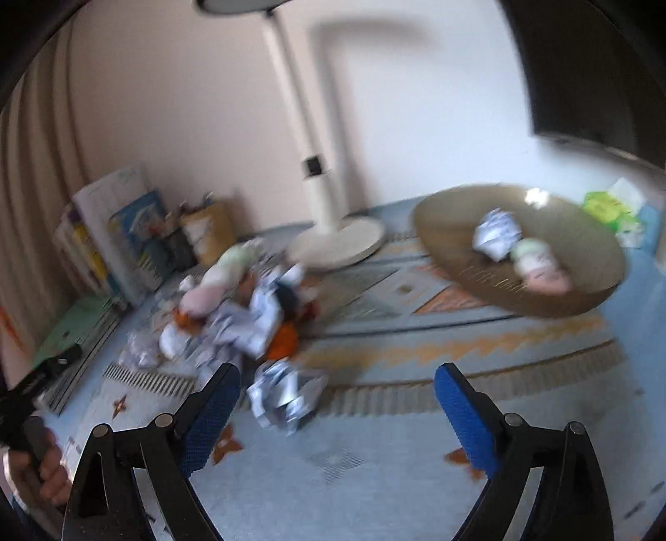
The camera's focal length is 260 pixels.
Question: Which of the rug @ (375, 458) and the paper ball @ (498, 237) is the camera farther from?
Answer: the paper ball

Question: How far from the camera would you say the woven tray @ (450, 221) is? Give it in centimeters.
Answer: ~32.1 centimeters

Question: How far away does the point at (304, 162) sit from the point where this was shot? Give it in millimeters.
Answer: ~371 millimeters

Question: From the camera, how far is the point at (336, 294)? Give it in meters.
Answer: ~0.317 meters

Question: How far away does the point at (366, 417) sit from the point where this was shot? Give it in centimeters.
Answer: ~18.2 centimeters

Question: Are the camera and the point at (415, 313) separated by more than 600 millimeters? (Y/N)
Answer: N

